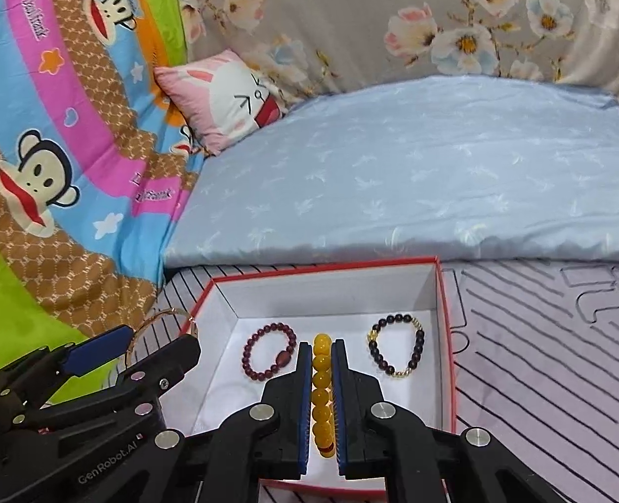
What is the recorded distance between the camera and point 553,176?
334 mm

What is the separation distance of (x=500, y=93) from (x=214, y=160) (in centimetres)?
83.5

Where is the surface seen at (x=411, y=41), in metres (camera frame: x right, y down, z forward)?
(0.308, -0.671, 0.764)

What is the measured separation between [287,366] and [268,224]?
0.212 m

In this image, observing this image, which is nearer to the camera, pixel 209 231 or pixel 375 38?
pixel 209 231

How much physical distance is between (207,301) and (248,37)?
3.263 ft

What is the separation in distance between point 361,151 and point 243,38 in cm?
74.1

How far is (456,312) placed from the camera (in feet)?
0.856

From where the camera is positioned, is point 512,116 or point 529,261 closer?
point 529,261

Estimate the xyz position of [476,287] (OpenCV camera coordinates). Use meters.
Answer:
(0.168, 0.034, 0.273)

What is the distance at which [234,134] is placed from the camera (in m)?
0.854

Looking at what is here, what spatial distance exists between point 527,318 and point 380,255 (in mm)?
169

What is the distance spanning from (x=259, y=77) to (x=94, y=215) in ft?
2.473

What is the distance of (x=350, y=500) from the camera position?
0.527 feet

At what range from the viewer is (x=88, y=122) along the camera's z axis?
49.1 cm

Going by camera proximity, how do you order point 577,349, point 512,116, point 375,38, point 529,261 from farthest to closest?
point 375,38 > point 512,116 > point 529,261 > point 577,349

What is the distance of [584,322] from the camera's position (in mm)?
194

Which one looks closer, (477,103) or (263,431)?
(263,431)

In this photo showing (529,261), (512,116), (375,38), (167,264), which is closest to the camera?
(529,261)

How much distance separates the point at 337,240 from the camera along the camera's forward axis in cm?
35.0

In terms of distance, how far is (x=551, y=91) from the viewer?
633mm

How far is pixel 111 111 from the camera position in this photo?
0.561 m

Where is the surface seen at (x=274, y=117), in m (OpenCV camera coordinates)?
(-0.122, -0.466, 0.989)
